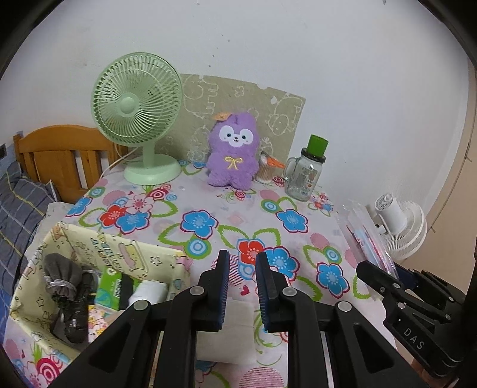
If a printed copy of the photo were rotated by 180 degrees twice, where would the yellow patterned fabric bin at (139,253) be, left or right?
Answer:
Left.
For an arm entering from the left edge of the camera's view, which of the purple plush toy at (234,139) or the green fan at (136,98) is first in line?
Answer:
The green fan.
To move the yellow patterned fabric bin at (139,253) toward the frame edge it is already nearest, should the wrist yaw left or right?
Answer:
Right.
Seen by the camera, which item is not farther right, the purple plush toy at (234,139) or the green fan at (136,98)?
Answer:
The green fan.
